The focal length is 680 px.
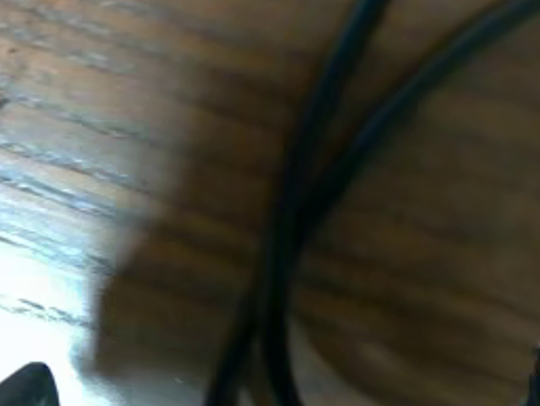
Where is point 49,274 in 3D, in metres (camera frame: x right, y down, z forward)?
(-0.035, 0.011, 0.108)

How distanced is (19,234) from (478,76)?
0.075 m

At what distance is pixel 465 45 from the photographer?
101mm

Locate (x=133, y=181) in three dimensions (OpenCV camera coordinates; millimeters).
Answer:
(-21, -3, 105)

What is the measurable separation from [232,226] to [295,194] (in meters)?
0.011

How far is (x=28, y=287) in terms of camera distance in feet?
0.355

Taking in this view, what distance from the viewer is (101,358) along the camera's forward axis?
111mm

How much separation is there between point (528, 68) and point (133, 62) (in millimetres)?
60

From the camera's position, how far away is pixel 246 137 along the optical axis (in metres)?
0.104

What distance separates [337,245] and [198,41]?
38mm

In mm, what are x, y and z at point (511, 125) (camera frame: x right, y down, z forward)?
(37, -12, 105)

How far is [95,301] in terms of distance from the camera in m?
0.109

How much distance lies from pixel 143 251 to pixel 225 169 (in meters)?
0.018

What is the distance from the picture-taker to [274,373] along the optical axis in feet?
0.364

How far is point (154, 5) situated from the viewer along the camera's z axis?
0.327 ft

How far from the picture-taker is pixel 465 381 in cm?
11.3

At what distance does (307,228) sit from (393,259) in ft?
0.049

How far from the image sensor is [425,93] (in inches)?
4.05
